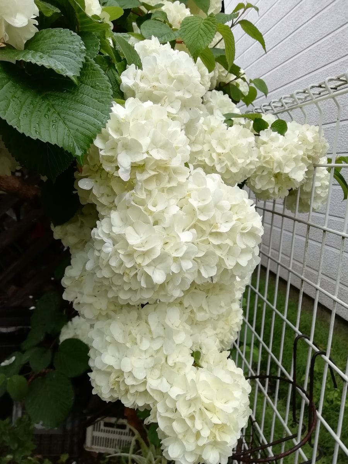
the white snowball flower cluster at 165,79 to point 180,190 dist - 5.0 inches
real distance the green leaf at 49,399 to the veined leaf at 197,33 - 24.8 inches
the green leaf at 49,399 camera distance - 31.7 inches
